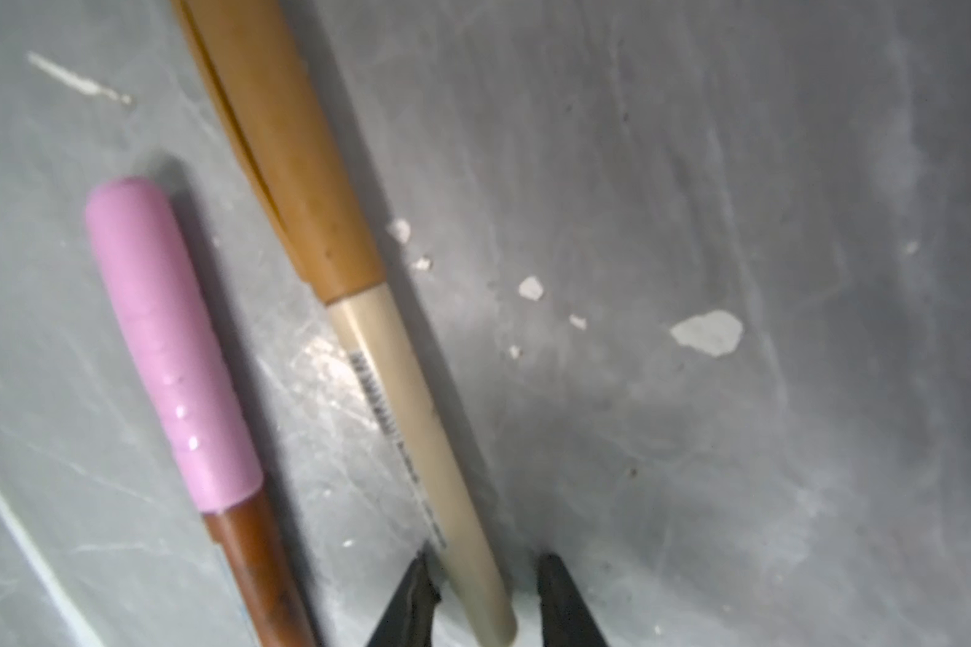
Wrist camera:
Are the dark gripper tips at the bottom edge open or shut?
The gripper tips are open, with a gap between them.
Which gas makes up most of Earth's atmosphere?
Nitrogen makes up most of Earth's atmosphere.
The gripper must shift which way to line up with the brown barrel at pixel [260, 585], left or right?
left
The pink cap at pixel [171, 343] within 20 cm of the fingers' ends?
yes
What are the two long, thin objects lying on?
They are lying on a scuffed grey surface.
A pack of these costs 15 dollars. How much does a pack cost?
A pack costs 15 dollars.
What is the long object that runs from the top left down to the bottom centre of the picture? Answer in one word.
Pen
